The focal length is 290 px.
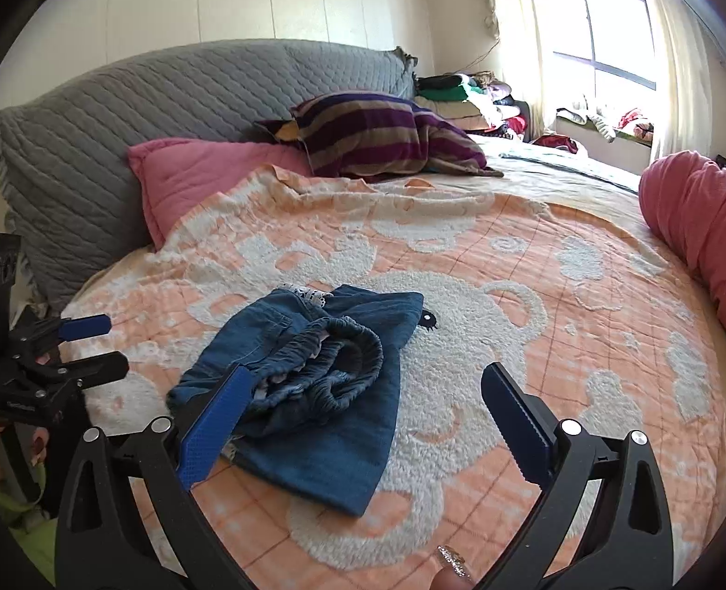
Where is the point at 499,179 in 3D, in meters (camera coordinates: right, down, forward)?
(0.393, -0.330, 0.705)

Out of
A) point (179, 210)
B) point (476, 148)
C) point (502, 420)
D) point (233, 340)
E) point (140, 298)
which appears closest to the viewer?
point (502, 420)

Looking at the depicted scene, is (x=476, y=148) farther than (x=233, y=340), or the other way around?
(x=476, y=148)

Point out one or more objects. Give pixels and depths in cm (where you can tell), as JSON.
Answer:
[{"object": "pants", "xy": [327, 438], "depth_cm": 19.6}, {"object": "grey headboard", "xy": [132, 114]}]

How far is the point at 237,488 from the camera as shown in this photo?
16.9 centimetres

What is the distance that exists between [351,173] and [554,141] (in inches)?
83.21

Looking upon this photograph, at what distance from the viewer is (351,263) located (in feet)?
1.392

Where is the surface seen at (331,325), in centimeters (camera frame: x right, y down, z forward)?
(-2.5, 2.4, 22.9)

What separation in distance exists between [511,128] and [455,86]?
50.2 cm

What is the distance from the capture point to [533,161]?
35.16 inches

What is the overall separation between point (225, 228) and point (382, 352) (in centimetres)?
47.9

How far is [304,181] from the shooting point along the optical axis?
0.621 meters

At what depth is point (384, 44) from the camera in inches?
56.00

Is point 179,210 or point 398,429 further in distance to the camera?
point 179,210

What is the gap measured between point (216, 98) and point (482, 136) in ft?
4.764

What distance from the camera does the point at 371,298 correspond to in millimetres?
314

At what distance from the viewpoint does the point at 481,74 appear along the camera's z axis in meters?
1.487

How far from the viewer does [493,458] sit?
179 mm
